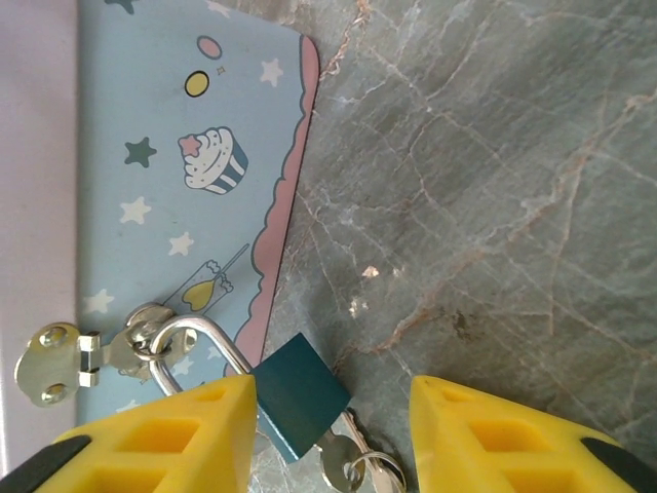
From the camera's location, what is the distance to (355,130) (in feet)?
0.342

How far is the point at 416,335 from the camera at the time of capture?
96mm

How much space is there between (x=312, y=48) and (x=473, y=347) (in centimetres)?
8.7

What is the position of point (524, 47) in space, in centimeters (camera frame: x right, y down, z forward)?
(3.5, -3.6, 7.3)

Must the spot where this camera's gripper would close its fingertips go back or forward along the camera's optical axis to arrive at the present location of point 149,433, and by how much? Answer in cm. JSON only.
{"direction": "back", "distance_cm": 2.2}

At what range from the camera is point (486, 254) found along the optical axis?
0.082m

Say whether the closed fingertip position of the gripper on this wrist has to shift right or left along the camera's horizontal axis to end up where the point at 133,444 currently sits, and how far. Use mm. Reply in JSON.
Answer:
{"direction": "left", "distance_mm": 34}

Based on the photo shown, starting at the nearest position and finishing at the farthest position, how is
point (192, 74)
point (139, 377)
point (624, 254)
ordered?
1. point (624, 254)
2. point (192, 74)
3. point (139, 377)

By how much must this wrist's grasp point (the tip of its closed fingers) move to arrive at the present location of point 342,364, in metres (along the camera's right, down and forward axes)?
(0.002, 0.000, 0.022)

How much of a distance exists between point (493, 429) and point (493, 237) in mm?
36

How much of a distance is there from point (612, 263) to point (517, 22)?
0.153 ft

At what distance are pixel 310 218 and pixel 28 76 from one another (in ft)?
0.237

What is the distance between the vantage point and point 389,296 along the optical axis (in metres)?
0.101

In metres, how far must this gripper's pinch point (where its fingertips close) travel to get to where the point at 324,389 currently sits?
0.018

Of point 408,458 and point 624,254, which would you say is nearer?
point 624,254

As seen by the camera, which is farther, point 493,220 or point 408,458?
point 408,458

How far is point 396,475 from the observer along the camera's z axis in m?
0.105

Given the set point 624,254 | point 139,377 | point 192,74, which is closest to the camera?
point 624,254

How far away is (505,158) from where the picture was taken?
77 mm

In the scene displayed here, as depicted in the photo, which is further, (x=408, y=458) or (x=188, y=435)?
(x=408, y=458)

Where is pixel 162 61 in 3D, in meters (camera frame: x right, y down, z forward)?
(-0.036, -0.038, 0.083)

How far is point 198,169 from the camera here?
0.098 metres

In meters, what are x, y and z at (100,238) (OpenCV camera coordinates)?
(-0.052, -0.001, 0.088)

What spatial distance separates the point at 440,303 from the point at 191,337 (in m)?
0.071

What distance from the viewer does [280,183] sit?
11.8 cm

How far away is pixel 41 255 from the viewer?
8.2 centimetres

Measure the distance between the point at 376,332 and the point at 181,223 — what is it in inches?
2.25
